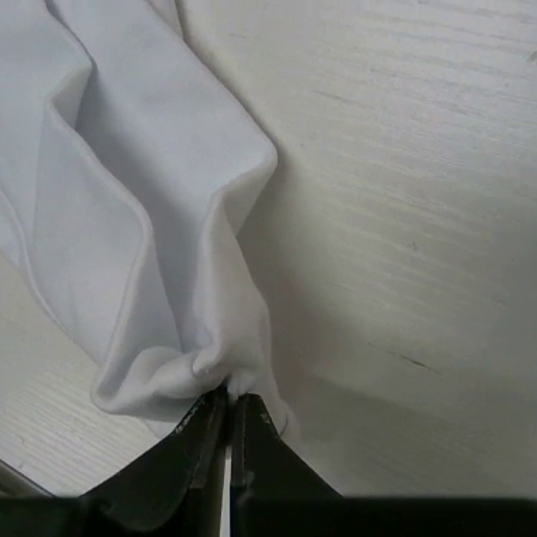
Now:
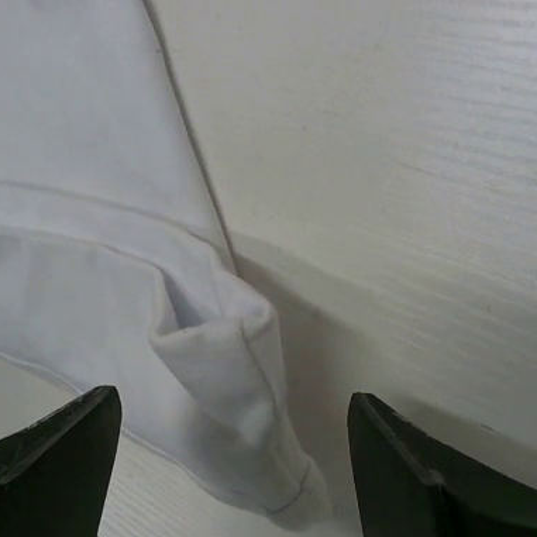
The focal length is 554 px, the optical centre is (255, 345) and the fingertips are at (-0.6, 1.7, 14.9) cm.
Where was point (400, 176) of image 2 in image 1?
[317, 105]
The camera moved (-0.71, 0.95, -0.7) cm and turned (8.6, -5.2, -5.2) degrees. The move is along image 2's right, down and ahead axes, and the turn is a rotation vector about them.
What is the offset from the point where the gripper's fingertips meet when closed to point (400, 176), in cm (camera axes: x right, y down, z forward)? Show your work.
Same point in image 1: (317, 105)
Lens distortion: small
With the camera's turn undone = (317, 105) rotated by (-8.6, 5.2, 5.2) degrees = (381, 204)
Shift in y = 204 - 176 = 28 px
Pixels from centre = 204 - 345 = -141 px
Depth = (focal length · move down - pixels from centre · move ahead) / shift = (554 · 0.95 - (-141) · (-0.7)) / 28 = (526.3 - 98.7) / 28 = 427.6 / 28 = 15.3 cm
Right of the camera = (x - centre x) · depth / focal length = (400 - 255) · 15.3 / 554 = 4.0 cm
Down from the camera = (y - centre y) · depth / focal length = (176 - 345) · 15.3 / 554 = -4.7 cm
From the fingertips = (right, down, depth) - fingertips = (4.0, -4.7, 15.3) - (-0.6, 1.7, 14.9) = (4.6, -6.4, 0.4) cm
Would closing now pinch that exact spot? no
